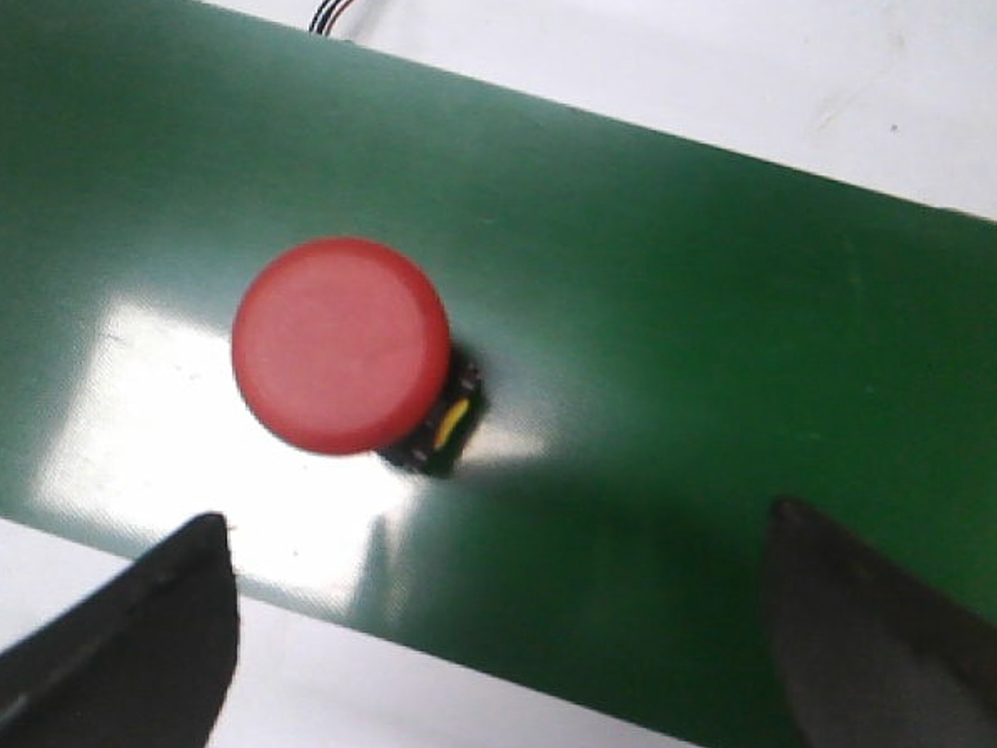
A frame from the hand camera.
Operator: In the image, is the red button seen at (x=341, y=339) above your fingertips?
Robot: yes
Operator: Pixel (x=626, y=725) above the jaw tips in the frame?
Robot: no
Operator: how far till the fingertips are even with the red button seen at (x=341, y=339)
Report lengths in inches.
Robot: 1.1in
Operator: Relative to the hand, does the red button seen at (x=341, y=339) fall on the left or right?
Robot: left
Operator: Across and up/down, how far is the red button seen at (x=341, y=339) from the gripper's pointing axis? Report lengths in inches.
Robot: 1.1in to the left, 0.9in up
